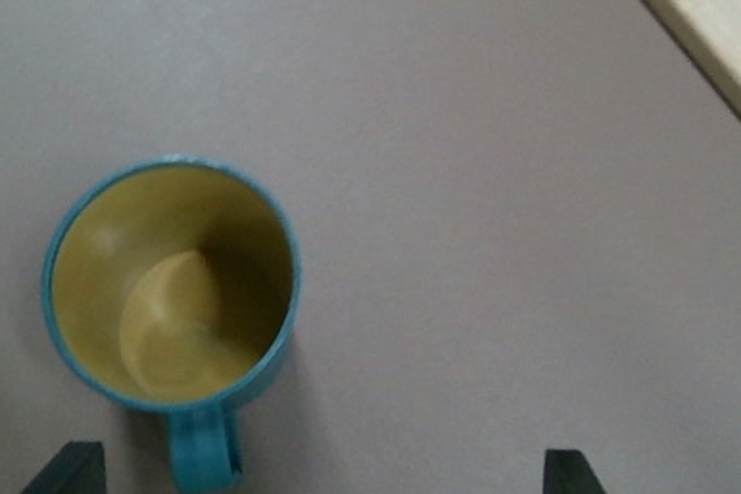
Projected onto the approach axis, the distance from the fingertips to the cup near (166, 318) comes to 0.162 m.
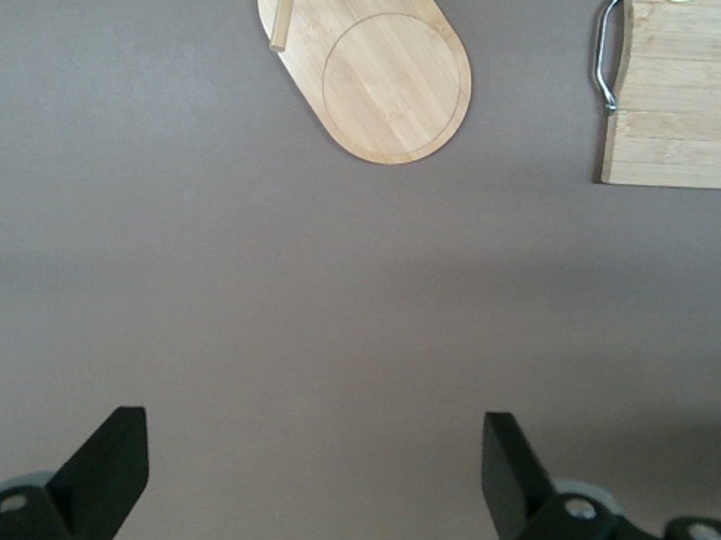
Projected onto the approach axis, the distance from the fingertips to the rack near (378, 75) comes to 0.343 m.
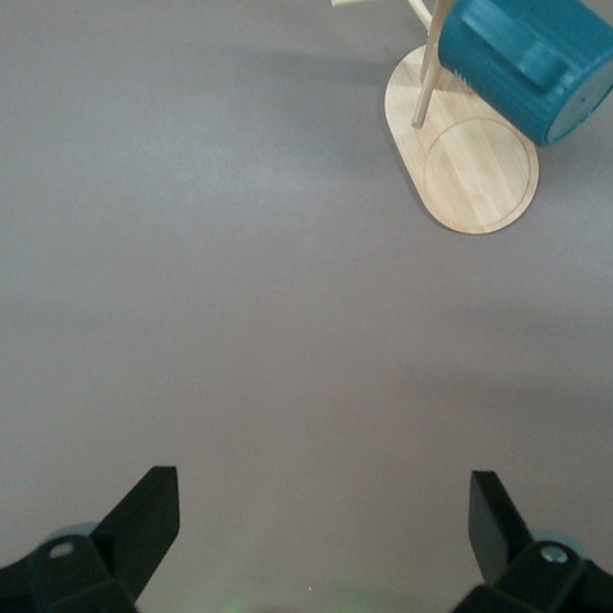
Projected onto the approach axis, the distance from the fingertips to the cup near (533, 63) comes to 0.124 m.
